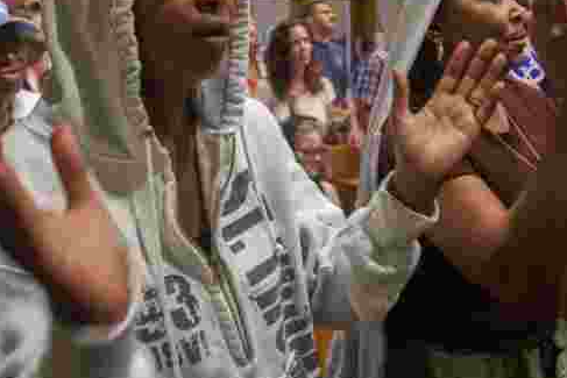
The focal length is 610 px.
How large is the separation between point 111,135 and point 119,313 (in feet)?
1.15

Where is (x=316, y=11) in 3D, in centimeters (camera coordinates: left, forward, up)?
(-25, 452, 132)

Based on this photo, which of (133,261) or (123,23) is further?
(123,23)

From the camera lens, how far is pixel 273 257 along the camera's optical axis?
901 mm

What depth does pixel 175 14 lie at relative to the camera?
0.79 m

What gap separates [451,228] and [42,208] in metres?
0.76

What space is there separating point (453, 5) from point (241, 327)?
79 cm

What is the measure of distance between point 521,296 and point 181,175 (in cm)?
63

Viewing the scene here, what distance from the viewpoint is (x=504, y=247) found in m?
1.00

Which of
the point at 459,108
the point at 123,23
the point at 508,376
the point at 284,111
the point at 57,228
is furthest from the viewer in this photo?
the point at 284,111

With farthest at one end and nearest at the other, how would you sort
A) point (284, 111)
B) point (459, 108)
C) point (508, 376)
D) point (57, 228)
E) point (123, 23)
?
point (284, 111), point (508, 376), point (459, 108), point (123, 23), point (57, 228)

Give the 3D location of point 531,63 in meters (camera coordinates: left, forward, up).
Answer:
(-0.77, 1.84, 0.39)

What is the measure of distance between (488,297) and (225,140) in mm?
566

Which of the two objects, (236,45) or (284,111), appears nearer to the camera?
(236,45)

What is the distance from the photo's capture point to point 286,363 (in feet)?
2.93

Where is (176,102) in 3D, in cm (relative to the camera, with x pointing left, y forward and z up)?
(15, 88, 12)

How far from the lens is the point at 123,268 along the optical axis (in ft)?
1.63

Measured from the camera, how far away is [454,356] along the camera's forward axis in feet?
3.73

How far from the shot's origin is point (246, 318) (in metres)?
0.83

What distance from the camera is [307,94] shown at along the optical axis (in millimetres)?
3857

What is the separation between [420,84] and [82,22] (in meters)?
0.73

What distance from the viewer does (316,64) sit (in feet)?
13.0

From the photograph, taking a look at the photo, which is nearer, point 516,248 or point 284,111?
point 516,248
